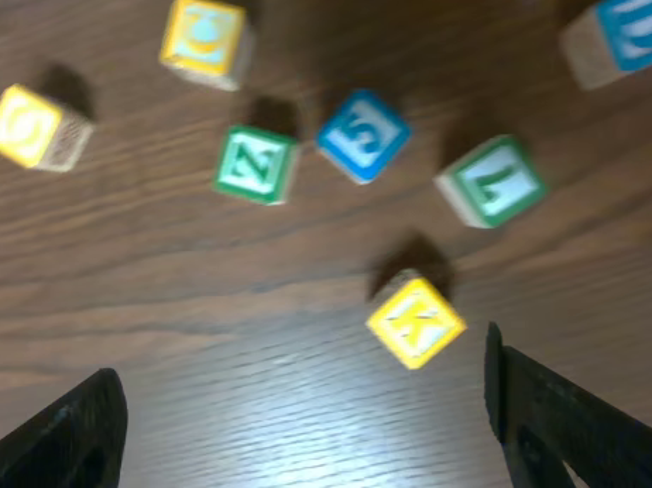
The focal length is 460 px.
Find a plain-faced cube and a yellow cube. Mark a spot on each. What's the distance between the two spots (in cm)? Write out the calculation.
Plain-faced cube: at (37, 133), depth: about 21.3 cm
Yellow cube: at (417, 325), depth: about 20.0 cm
Offset across the image: about 19.5 cm
Depth offset = 21.3 - 20.0 = 1.3 cm
Straight-line distance = sqrt(offset across the image^2 + depth offset^2) = sqrt(19.5^2 + 1.3^2) = 19.5 cm
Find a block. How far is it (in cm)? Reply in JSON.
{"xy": [637, 28], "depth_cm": 18.3}
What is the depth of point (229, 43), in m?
0.201
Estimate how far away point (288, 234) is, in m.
0.234
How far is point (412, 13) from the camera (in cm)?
22.2
